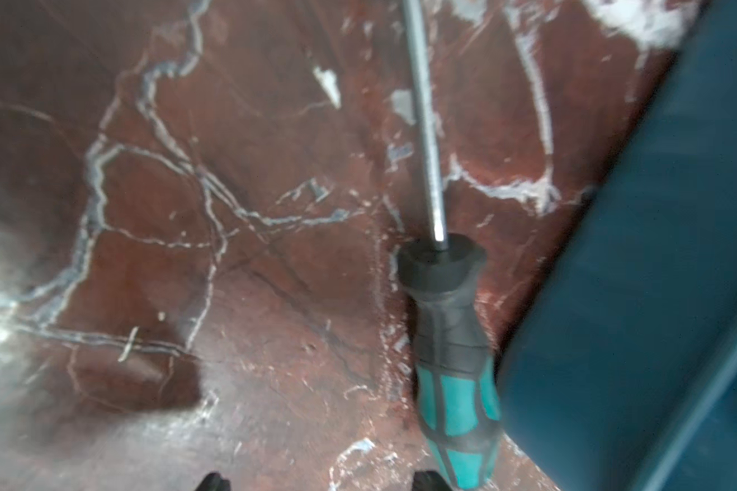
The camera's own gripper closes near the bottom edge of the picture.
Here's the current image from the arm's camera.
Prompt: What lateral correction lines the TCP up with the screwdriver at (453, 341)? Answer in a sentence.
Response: The side-to-side move that centers the gripper on the screwdriver at (453, 341) is 4.1cm right.

